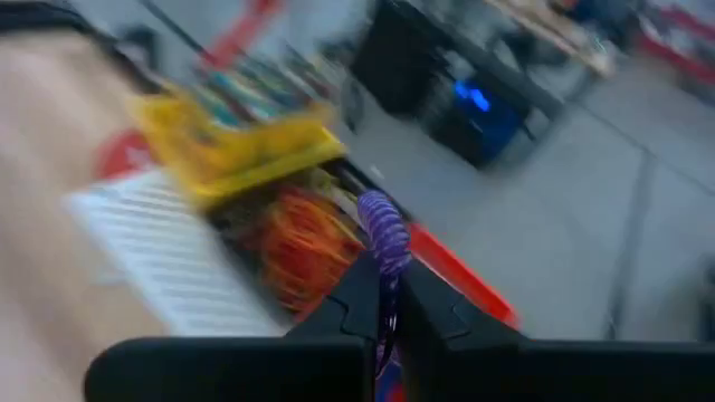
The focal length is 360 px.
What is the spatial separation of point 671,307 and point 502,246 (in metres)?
1.205

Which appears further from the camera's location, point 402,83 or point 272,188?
point 402,83

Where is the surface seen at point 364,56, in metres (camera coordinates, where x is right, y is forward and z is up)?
(0.067, 2.434, 0.988)

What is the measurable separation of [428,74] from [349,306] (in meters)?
2.385

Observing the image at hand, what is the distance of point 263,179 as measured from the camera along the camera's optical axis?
0.293m

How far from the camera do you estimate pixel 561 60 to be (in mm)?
2041

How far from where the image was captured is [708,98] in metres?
4.199

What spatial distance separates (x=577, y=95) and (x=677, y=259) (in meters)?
1.551

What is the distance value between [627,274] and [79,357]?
2.753 meters

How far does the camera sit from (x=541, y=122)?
2.250m

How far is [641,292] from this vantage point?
217.4cm

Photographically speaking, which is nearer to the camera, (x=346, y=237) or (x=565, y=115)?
(x=346, y=237)

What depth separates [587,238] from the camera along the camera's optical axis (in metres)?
2.334

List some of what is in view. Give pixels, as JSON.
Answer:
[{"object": "purple rubber band", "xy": [384, 228]}]

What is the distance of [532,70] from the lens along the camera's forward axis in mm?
2154

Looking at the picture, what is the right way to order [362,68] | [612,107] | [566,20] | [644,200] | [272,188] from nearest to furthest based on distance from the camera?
[272,188] < [566,20] < [362,68] < [644,200] < [612,107]

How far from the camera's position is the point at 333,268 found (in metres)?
0.311

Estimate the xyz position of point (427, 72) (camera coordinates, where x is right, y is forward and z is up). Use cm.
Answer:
(45.0, 224.2, 81.4)
